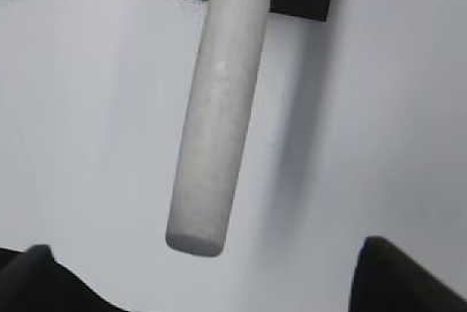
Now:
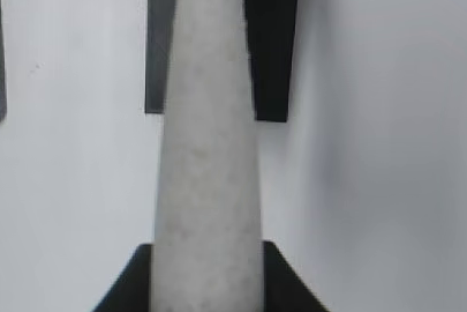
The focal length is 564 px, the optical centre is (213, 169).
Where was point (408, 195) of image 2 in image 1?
[450, 117]
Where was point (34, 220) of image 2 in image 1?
[49, 100]
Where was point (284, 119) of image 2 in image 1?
[323, 19]
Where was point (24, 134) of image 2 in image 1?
[47, 5]
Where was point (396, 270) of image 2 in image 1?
[424, 198]
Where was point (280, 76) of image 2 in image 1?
out of view
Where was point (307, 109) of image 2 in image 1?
[353, 8]
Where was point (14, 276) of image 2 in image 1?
[23, 159]
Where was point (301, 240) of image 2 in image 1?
[327, 154]
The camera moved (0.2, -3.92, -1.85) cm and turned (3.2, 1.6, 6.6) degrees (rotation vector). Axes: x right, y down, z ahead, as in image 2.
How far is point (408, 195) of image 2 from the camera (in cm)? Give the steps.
Same point in image 1: (450, 117)
Lens distortion: small
Corrected for the turn = (450, 117) rotated by (-3.2, -1.6, -6.6) degrees = (425, 123)
Shift in y = 123 - 195 = -72 px
Pixels from centre = 123 - 169 = -46 px
Depth = (focal length × move down - pixels from centre × move ahead) / shift = (564 × (-3.92) - (-46) × (-1.85)) / (-72) = (-2210.88 - 85.1) / (-72) = -2295.98 / (-72) = 31.9 cm
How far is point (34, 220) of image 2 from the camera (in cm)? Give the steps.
Same point in image 1: (49, 100)
Lens distortion: small
Corrected for the turn = (49, 100) rotated by (-3.2, -1.6, -6.6) degrees = (27, 152)
Shift in y = 152 - 220 = -68 px
Pixels from centre = 152 - 169 = -17 px
Depth = (focal length × move down - pixels from centre × move ahead) / shift = (564 × (-3.92) - (-17) × (-1.85)) / (-68) = (-2210.88 - 31.45) / (-68) = -2242.33 / (-68) = 33.0 cm
